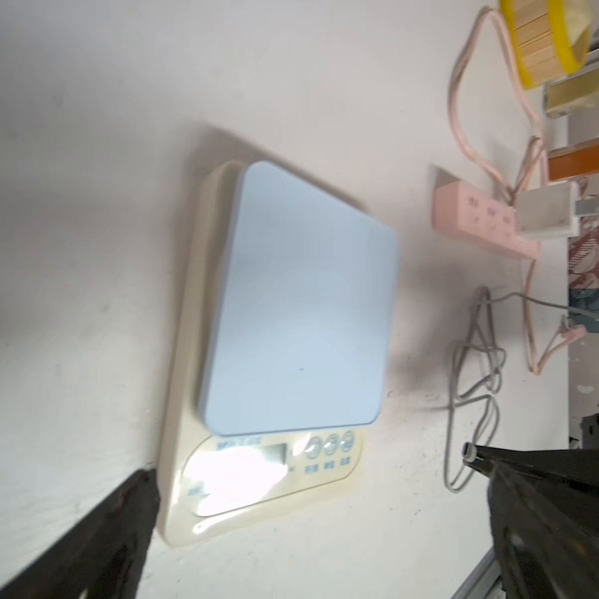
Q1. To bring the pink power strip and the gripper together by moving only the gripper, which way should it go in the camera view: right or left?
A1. Right

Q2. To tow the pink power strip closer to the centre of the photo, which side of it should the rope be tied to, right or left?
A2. Left

